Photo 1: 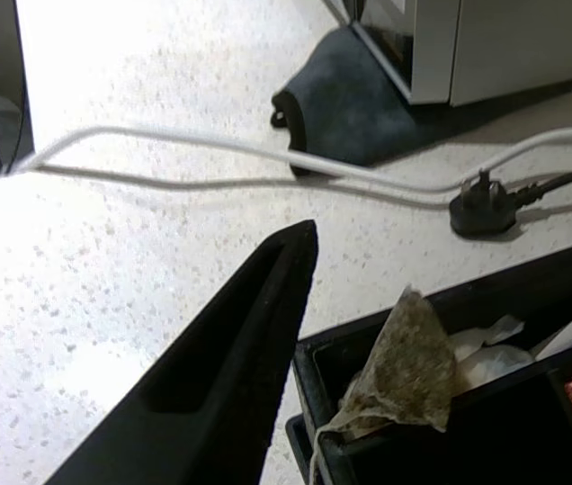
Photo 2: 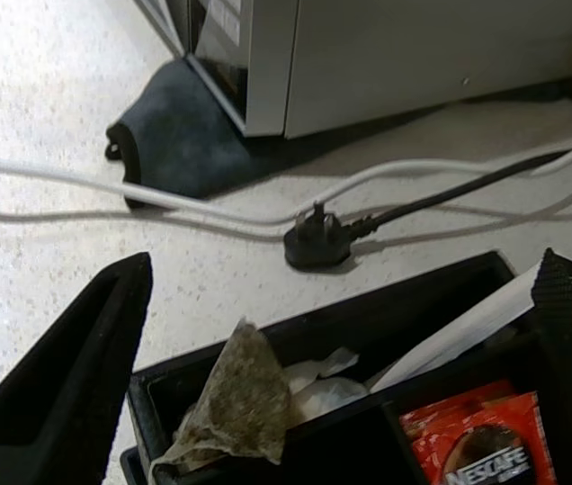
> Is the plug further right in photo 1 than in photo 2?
yes
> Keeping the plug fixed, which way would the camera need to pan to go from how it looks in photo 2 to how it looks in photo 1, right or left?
left
